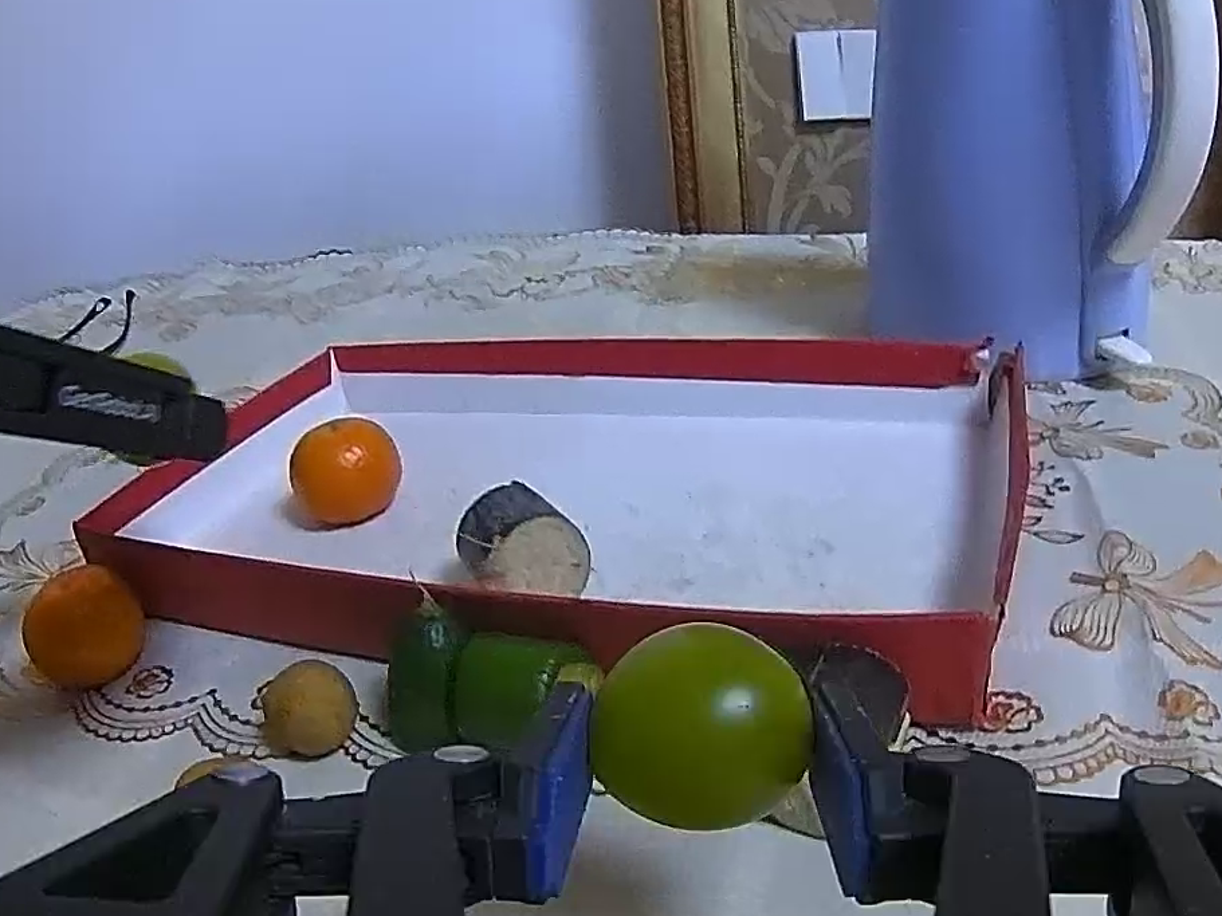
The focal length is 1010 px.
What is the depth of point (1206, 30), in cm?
33.8
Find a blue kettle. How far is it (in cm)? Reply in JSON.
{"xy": [1028, 188], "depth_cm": 41.7}
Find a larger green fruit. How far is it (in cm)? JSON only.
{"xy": [699, 720], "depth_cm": 13.0}
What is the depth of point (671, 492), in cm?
37.3
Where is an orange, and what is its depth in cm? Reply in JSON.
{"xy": [81, 629], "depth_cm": 27.7}
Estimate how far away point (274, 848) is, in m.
0.08
